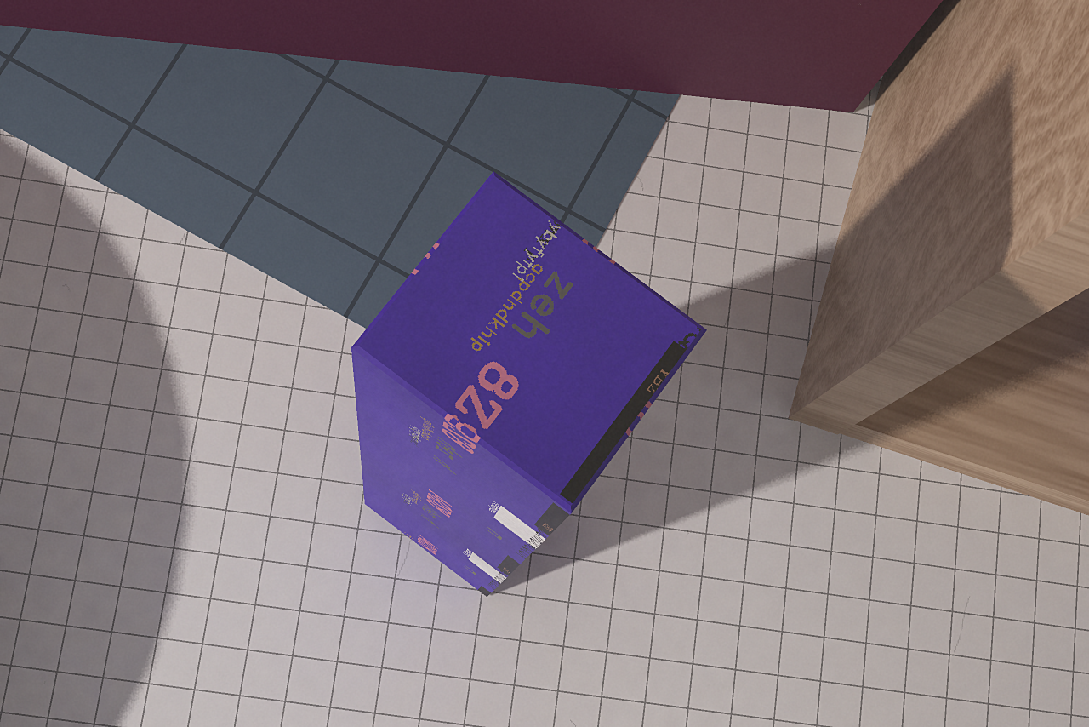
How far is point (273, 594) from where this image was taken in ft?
1.379

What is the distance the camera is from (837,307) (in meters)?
0.428

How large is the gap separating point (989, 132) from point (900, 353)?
0.185 ft

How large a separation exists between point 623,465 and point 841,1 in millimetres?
141

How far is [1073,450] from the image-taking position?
437 millimetres

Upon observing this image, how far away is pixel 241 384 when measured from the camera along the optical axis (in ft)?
1.417

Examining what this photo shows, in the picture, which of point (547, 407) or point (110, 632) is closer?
point (547, 407)

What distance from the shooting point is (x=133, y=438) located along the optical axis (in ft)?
1.396

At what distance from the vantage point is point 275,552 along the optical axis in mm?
423

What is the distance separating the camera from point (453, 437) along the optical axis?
24.7 centimetres

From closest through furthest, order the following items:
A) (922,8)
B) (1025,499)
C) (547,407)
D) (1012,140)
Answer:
(547,407) → (1012,140) → (922,8) → (1025,499)

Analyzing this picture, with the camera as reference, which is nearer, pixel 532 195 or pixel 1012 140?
pixel 1012 140

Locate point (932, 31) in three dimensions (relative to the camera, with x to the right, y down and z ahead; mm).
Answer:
(108, -92, 423)

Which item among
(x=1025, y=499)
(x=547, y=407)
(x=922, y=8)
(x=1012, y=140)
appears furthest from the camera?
(x=1025, y=499)

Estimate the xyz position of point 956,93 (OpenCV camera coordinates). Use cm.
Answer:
(10.1, -6.6, 37.3)

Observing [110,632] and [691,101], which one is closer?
[110,632]

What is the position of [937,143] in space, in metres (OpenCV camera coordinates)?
(0.097, -0.054, 0.375)

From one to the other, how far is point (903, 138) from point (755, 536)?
119 millimetres

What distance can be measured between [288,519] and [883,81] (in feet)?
0.731

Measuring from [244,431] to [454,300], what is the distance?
20.3 cm

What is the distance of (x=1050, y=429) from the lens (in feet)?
1.437

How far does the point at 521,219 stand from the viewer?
0.803ft

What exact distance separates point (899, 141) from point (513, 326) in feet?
0.697
